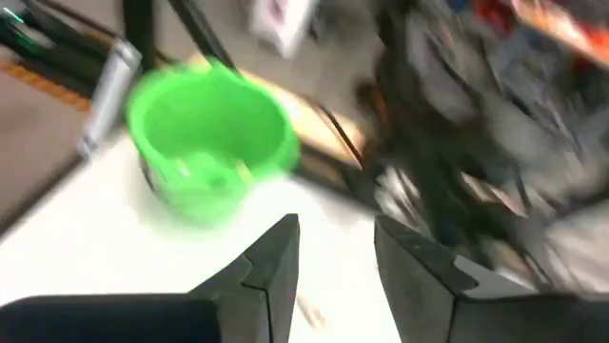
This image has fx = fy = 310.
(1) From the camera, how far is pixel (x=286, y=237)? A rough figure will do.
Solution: 3 inches.
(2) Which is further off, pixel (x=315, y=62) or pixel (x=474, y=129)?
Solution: Pixel (x=315, y=62).
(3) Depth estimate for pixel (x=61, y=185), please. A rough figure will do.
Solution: 14 inches.
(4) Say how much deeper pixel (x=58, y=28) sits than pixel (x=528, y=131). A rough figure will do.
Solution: 8 inches.
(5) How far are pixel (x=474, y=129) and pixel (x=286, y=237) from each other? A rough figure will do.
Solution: 10 inches.
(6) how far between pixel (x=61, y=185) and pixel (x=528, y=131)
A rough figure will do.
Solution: 19 inches.
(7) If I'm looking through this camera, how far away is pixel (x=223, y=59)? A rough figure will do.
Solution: 14 inches.
